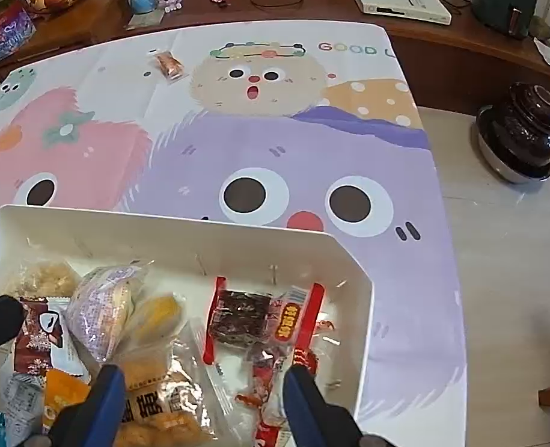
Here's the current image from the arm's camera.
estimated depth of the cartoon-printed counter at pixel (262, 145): 15.0 in
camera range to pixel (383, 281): 12.0 in
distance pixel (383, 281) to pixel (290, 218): 3.9 in
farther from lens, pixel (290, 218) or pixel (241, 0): pixel (241, 0)
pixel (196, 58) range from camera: 18.5 in
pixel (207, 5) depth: 44.3 in
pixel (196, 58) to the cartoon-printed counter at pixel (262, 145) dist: 7.7 in
